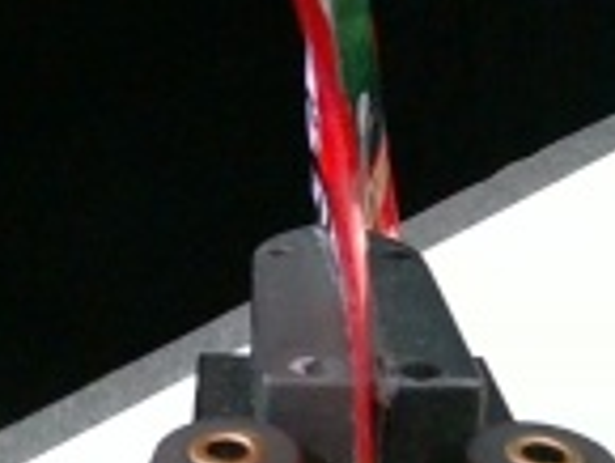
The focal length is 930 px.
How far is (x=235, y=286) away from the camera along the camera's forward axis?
1107 millimetres

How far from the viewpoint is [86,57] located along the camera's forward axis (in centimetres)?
88.7

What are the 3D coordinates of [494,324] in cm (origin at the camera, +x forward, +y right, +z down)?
(25.5, 5.0, 2.5)

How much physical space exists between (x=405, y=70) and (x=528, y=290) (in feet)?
2.692

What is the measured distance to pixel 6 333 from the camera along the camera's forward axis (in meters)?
0.993

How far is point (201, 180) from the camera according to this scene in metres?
1.015

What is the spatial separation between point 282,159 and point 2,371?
396mm

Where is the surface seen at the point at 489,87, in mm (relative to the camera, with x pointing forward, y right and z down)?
(1116, 214, -171)

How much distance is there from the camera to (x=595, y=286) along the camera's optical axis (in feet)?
0.877

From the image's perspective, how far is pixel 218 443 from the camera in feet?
0.238

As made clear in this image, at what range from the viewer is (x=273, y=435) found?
0.238 feet

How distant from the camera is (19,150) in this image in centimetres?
89.9

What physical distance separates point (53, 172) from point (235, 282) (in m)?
0.276

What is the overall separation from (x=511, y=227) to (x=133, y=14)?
0.716 metres

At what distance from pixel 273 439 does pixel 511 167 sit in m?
1.157

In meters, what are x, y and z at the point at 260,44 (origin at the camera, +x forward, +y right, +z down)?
(0.970, -0.051, -0.196)

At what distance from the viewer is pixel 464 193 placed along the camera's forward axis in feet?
3.882

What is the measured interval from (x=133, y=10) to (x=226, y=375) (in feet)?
2.770
